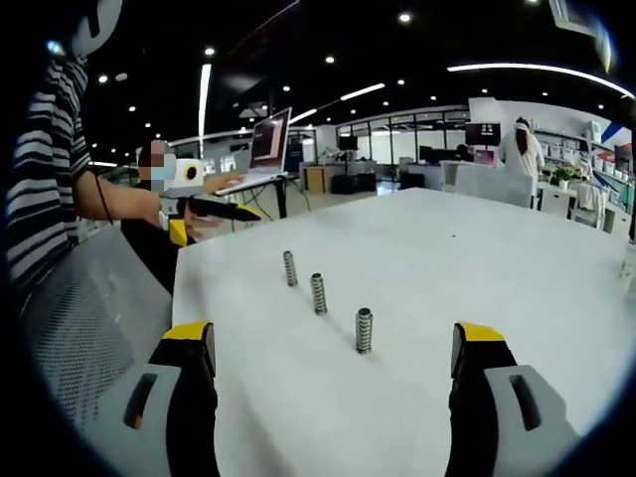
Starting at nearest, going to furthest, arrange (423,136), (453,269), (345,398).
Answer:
(345,398) < (453,269) < (423,136)

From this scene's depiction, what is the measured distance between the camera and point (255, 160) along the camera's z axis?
880 millimetres

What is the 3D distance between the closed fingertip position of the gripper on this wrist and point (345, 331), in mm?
116

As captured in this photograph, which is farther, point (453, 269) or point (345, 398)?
point (453, 269)

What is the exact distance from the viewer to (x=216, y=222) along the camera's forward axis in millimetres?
359

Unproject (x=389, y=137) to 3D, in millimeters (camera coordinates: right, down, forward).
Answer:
(1695, -2635, 5103)

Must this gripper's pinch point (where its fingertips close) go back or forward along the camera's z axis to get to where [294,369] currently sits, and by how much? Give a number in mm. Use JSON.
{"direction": "forward", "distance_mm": 54}

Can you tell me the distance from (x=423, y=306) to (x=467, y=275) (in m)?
0.121

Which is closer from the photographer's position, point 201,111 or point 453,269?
point 453,269

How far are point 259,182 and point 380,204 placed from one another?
18.66 inches

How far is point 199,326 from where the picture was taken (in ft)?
0.284

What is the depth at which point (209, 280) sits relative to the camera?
0.357m

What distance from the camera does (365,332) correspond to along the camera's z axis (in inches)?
7.14

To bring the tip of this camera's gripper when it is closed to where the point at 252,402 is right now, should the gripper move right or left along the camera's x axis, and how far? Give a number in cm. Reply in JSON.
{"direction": "left", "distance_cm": 7.2}

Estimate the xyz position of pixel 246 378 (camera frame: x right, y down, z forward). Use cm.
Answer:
(-8.0, 14.5, 16.5)

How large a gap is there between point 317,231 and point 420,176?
14.919 ft

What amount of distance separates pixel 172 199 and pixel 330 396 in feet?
1.141

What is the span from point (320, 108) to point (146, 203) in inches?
226.40

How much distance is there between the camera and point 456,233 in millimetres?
474

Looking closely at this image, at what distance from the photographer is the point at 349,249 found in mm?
445

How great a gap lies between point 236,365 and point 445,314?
0.847 feet

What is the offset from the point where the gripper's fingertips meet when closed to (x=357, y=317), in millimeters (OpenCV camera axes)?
(24, 14, 55)

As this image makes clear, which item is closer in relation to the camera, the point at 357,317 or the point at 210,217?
the point at 357,317

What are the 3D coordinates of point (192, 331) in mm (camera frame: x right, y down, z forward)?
(-67, 48, 81)

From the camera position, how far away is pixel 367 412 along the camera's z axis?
0.414ft

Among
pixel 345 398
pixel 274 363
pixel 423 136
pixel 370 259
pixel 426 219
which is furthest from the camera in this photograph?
pixel 423 136

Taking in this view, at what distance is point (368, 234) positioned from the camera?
20.44 inches
